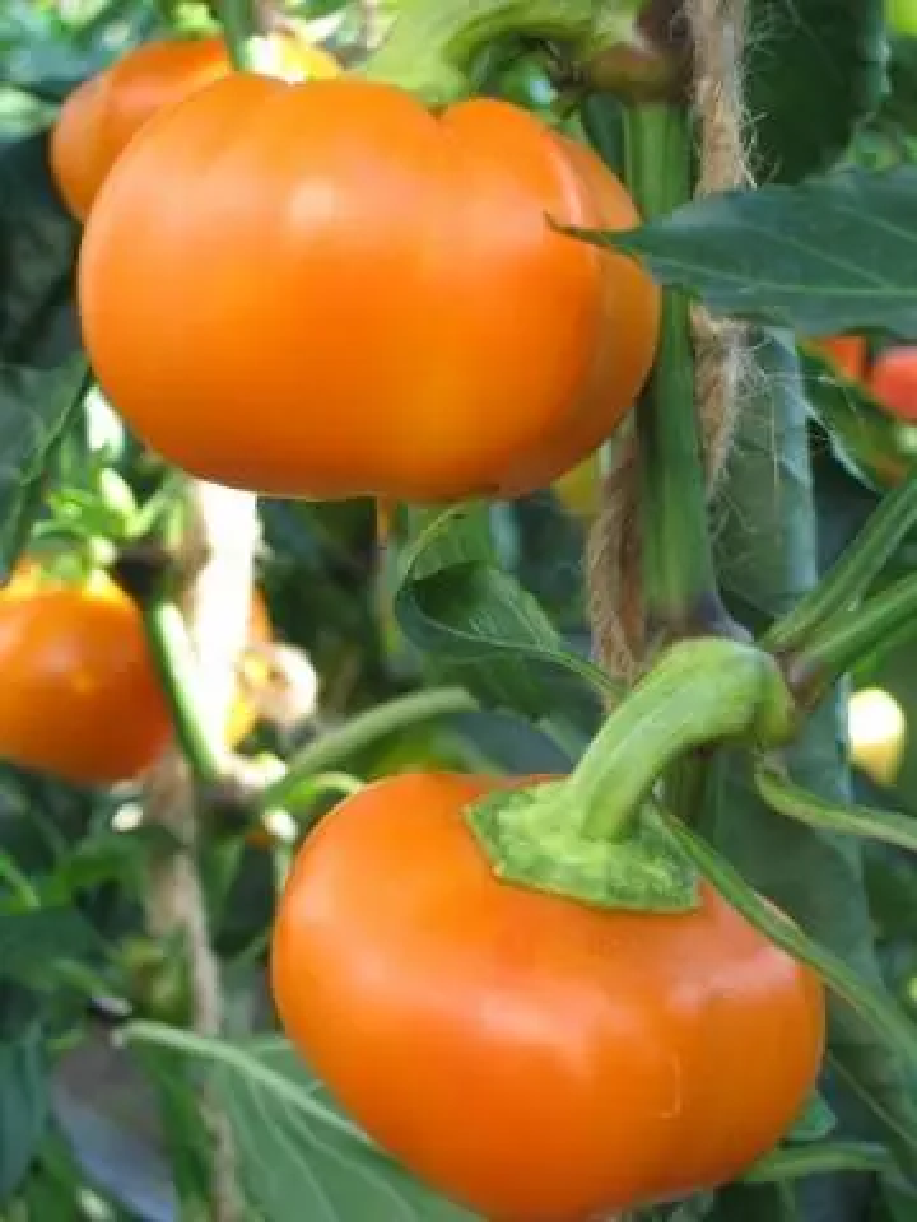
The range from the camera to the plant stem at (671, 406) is 0.441 m.
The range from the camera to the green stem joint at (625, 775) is 0.425 m.
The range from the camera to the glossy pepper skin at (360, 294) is 0.405 m.
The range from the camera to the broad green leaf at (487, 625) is 0.462 m.
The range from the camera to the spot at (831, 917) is 0.508 m.
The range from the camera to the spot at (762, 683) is 0.417 m.
